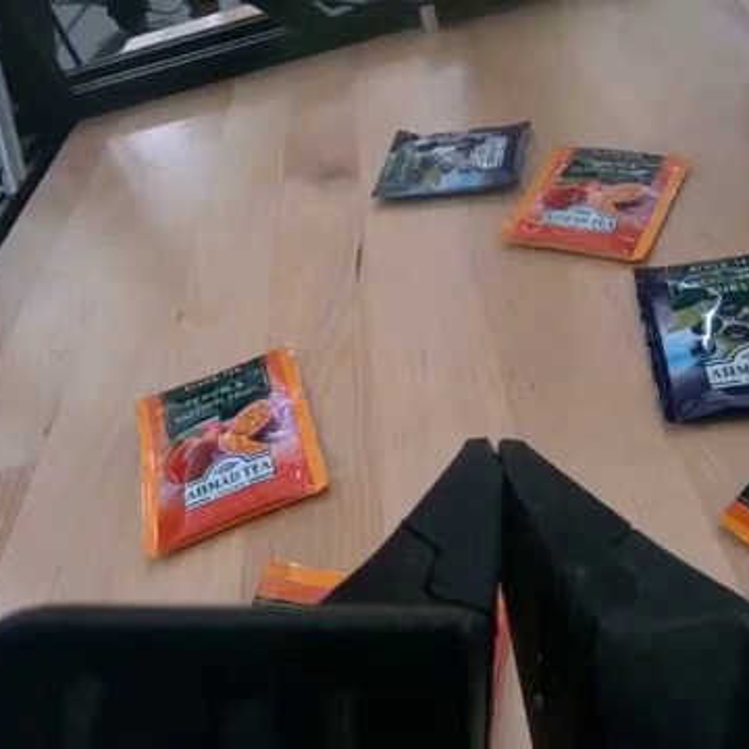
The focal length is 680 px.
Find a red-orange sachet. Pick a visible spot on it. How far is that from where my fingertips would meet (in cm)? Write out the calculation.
Where the fingertips would meet: at (497, 485), depth ≈ 10.9 cm
Red-orange sachet: at (229, 444), depth ≈ 24.7 cm
Forward = object depth - fingertip depth = 24.7 - 10.9 = 13.8 cm
Right of the fingertips ≈ -8.4 cm
Down from the fingertips ≈ 0.9 cm
Distance = sqrt(forward^2 + right^2 + down^2) = sqrt(13.8^2 + (-8.4)^2 + 0.9^2) = 16.2 cm
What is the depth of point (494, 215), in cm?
32.0
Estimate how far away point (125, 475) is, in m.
0.25
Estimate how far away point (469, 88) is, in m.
0.42
